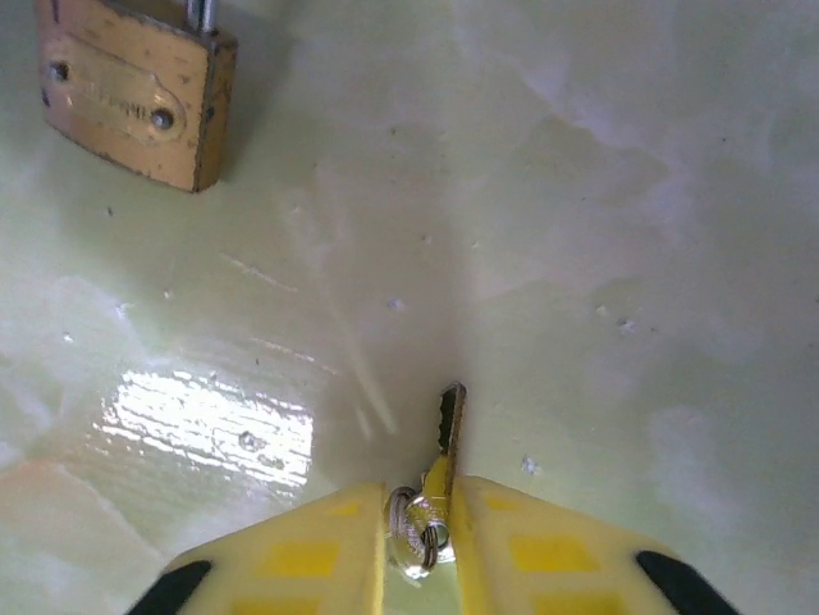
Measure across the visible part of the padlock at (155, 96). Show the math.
True size: about 3.2 cm
Opposite edges: (41, 96), (229, 96)
Size in the image = 229 - 41 = 188 px
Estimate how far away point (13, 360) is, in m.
0.099
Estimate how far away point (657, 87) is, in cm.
8.7
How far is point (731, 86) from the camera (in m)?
0.086
